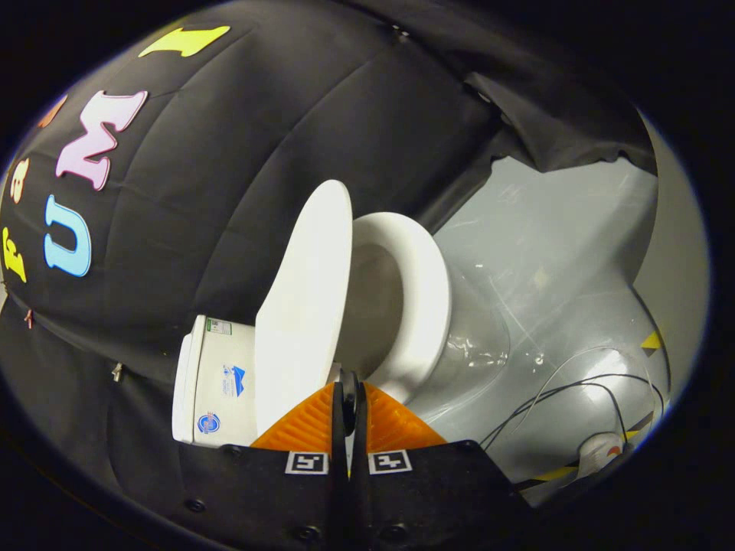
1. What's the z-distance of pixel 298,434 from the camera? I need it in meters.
0.08 meters
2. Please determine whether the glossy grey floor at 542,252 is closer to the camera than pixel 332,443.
No
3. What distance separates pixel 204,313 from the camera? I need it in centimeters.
79 centimeters
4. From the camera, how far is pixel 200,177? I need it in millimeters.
516 millimeters
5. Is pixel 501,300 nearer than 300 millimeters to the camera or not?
No
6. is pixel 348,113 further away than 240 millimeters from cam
Yes
